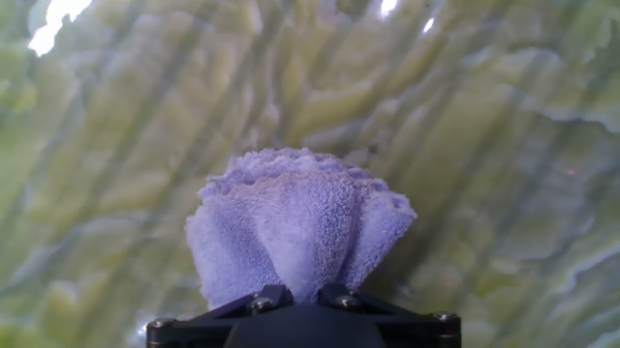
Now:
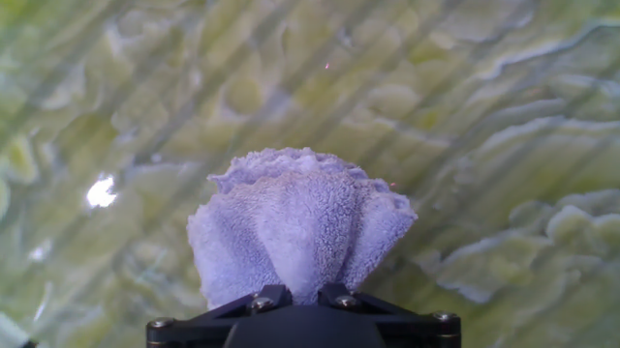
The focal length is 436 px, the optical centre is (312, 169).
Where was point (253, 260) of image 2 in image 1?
moved
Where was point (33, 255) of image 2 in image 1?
out of view
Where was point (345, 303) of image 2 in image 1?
on the gripper
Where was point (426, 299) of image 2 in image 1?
out of view
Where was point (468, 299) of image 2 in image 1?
out of view
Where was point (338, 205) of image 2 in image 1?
moved
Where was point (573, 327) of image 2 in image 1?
out of view
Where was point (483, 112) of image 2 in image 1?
[570, 328]
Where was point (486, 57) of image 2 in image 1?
[556, 272]
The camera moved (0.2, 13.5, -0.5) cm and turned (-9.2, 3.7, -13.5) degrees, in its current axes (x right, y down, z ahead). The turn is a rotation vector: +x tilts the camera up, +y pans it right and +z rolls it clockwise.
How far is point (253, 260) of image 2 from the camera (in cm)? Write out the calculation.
Same point in image 1: it moved, so can't triangulate
Depth ≈ 18.2 cm
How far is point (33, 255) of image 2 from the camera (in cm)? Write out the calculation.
Same point in image 1: out of view, so can't triangulate
Depth ≈ 33.7 cm
